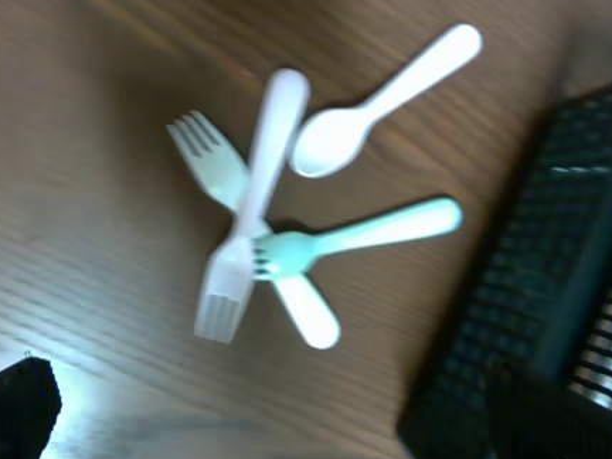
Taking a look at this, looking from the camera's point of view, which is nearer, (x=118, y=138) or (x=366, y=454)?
(x=118, y=138)

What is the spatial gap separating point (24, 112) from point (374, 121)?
0.200m

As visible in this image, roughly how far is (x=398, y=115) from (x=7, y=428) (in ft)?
0.899

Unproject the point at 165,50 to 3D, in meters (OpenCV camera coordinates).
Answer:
(-0.078, -0.099, 0.246)

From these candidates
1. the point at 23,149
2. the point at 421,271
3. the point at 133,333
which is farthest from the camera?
the point at 421,271

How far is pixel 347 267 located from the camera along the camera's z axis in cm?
29.5

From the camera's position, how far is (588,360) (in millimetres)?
341

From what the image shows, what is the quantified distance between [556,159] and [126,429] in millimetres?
310

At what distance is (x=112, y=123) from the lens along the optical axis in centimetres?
23.8

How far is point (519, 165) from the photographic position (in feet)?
1.113

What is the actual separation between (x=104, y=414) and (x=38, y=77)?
0.606ft

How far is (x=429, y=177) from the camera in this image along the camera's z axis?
31.3 cm

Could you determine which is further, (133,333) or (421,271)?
(421,271)

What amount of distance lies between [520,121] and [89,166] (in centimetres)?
28.9

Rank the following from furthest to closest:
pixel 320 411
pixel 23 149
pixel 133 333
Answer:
pixel 320 411 → pixel 133 333 → pixel 23 149

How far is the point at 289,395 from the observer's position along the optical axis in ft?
0.938

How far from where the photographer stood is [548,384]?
0.268ft

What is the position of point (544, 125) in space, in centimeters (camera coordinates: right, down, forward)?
(16.8, -7.4, 33.9)

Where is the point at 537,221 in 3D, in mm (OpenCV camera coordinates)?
(141, -5, 294)

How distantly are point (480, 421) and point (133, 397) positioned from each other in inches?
7.47

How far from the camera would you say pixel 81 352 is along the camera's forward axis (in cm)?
24.0

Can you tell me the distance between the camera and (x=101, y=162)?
0.779ft
